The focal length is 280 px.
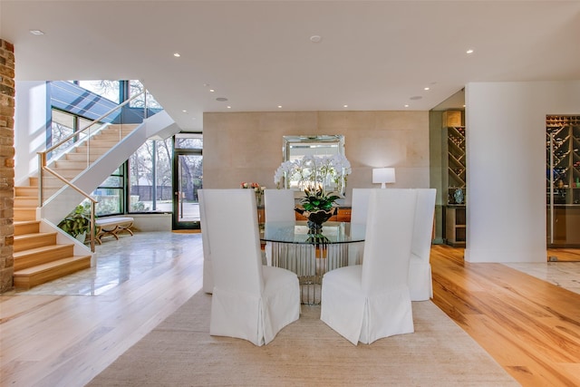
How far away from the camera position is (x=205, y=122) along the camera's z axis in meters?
5.84

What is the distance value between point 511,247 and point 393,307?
3.42 meters

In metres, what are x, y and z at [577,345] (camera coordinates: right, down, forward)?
(2.00, 1.06, 1.92)

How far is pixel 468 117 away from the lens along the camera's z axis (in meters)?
4.29

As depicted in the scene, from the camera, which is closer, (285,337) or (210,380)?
(210,380)

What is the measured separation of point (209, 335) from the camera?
203cm

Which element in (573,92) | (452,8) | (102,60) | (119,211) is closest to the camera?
(452,8)

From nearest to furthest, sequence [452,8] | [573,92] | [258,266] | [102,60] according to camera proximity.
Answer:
[258,266], [452,8], [102,60], [573,92]

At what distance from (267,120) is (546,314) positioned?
498cm

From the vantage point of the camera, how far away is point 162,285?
3.15m

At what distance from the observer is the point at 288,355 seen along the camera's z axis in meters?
1.77

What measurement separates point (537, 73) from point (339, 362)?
4.75 metres

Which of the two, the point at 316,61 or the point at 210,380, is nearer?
the point at 210,380

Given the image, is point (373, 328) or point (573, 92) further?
point (573, 92)

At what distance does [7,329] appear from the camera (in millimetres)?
2145

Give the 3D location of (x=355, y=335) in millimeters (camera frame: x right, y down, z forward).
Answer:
(449, 971, 1882)

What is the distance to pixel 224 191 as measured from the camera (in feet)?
6.08

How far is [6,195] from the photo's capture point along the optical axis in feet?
10.2

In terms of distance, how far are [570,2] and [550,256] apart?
11.7 ft

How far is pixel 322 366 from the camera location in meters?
1.67

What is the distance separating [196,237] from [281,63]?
440cm

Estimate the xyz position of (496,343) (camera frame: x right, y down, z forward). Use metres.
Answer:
(1.44, 1.05, 1.93)

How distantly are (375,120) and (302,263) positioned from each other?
3.69m
